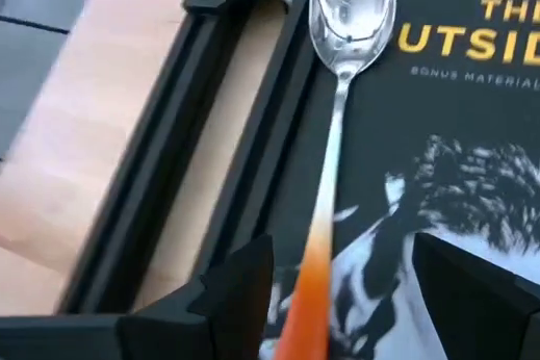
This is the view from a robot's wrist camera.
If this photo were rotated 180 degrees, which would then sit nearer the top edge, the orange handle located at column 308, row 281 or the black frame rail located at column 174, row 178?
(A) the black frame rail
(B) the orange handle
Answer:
B
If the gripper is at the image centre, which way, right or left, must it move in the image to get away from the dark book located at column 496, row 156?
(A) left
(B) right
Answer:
A
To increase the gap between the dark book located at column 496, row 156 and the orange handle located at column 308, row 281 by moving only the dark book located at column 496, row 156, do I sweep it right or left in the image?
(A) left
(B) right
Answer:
B
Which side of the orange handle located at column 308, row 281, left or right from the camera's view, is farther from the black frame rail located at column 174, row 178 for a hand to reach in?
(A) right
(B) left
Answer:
A
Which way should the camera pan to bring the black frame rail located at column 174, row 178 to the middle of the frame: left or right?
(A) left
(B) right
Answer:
A
